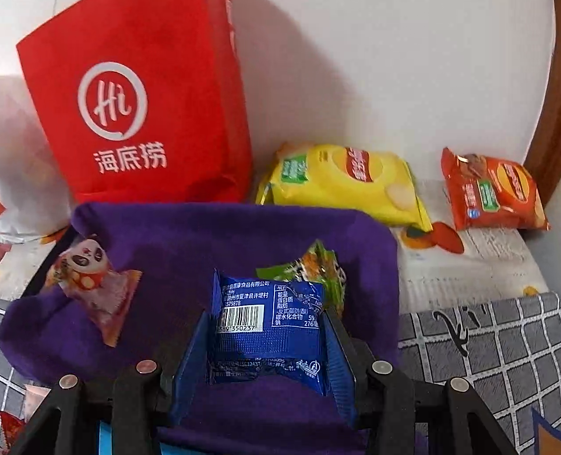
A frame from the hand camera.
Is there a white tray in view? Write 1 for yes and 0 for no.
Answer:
0
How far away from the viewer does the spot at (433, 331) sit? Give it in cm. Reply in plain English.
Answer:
18.1cm from the camera.
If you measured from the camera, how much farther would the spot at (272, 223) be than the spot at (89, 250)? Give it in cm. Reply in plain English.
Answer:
6.8cm.
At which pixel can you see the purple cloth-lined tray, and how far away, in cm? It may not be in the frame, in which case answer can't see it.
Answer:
(180, 228), 27.1cm
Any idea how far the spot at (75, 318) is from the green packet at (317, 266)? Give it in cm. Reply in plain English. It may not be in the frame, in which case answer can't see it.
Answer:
My estimate is 22.9cm.
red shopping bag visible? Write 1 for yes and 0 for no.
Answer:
1
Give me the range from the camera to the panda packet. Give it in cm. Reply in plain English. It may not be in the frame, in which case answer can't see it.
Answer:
I'd say 18.0cm.
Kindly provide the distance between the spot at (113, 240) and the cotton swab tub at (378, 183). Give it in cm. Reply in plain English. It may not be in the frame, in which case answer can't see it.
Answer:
can't see it
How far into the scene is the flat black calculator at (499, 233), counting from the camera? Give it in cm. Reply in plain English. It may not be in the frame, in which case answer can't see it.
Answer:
can't see it
